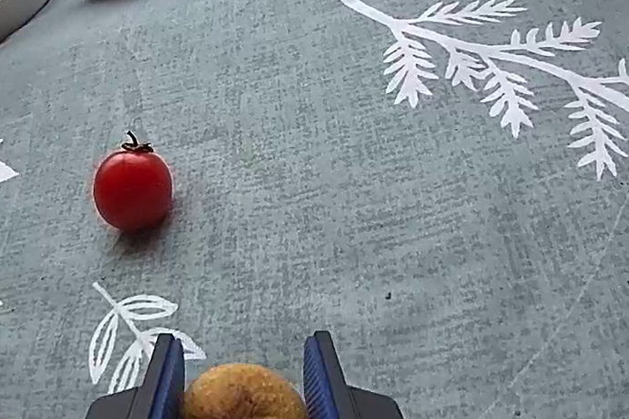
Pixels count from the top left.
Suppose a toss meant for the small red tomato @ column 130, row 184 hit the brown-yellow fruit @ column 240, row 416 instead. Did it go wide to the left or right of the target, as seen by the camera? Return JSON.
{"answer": "right"}

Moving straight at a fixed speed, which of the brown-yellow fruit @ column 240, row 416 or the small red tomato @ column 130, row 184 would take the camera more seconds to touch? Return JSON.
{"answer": "the small red tomato"}

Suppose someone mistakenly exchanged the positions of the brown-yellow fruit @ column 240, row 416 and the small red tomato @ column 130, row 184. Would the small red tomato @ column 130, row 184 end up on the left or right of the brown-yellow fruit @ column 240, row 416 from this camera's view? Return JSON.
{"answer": "right"}

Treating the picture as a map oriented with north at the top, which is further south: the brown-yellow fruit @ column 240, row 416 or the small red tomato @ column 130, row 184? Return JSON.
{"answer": "the brown-yellow fruit"}

